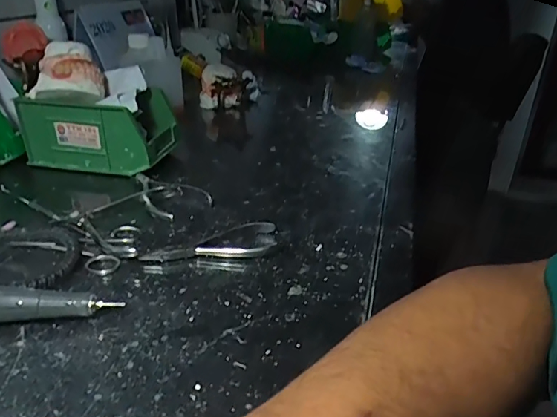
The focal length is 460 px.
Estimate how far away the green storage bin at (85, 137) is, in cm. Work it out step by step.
Endpoints: (21, 136), (177, 124)
Real size ≈ 20.4 cm
Size in pixels = √((177 - 21)² + (136 - 124)²) = 156 px
Distance = focal length · real size / size in pixels = 460 · 20.4 / 156 = 60.2 cm
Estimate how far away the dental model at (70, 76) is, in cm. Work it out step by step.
Endpoints: (26, 94), (105, 94)
Real size ≈ 9.5 cm
Size in pixels = 105 - 26 = 79 px
Distance = focal length · real size / size in pixels = 460 · 9.5 / 79 = 55.3 cm
